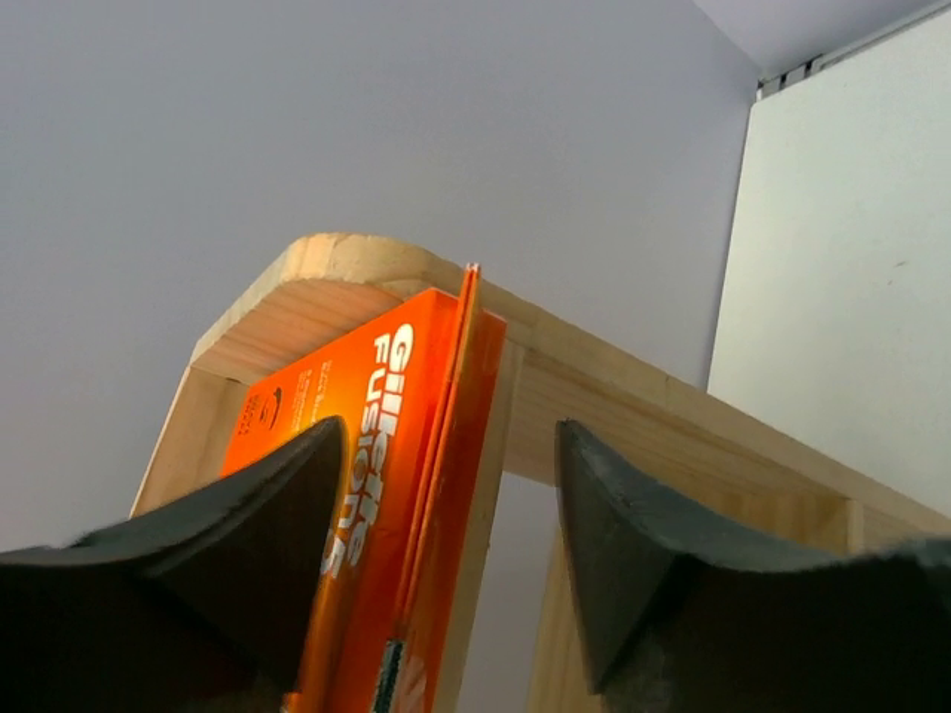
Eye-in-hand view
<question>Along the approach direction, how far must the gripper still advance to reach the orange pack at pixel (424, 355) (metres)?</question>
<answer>Close to 0.007m.</answer>
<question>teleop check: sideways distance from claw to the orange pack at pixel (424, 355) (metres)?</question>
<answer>My estimate is 0.006m left.</answer>
